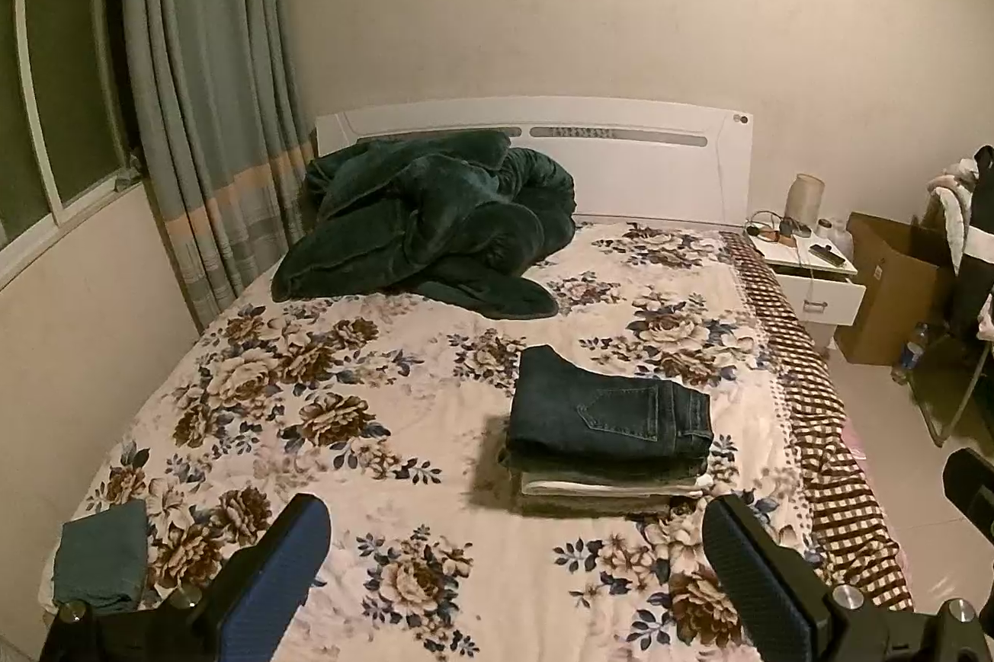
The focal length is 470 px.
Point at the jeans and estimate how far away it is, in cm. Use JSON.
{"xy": [570, 416], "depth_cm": 76.3}
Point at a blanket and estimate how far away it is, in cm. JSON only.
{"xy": [447, 216], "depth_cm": 128.7}
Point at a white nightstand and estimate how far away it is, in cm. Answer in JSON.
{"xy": [824, 295], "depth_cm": 163.3}
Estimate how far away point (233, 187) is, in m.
1.527
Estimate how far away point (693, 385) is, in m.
1.074
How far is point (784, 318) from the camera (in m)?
1.286
